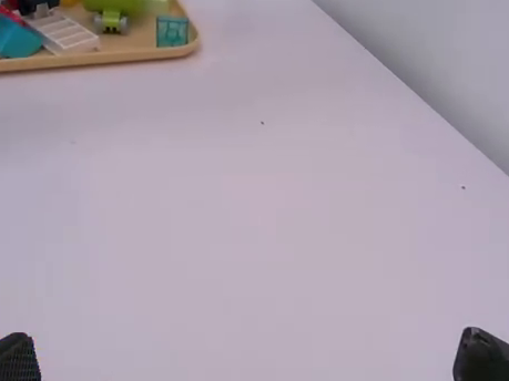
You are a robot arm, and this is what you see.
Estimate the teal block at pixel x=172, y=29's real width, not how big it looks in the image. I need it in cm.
Somewhere near 3 centimetres.
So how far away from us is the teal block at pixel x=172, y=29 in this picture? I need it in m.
I'd say 0.45 metres.
